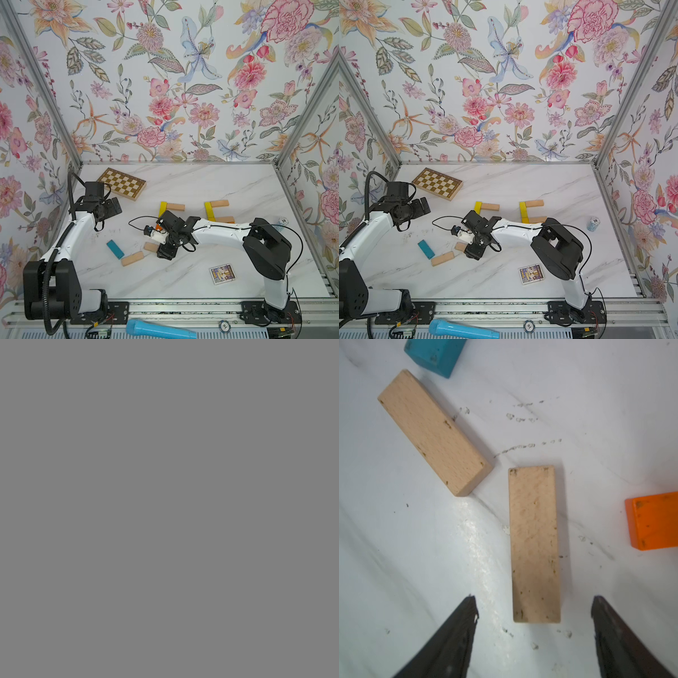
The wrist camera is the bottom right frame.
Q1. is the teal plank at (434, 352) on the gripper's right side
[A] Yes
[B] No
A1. B

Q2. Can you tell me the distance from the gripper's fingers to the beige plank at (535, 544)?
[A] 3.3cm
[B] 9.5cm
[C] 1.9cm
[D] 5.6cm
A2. A

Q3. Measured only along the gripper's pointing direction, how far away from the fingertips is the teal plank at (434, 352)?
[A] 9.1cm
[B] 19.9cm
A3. A

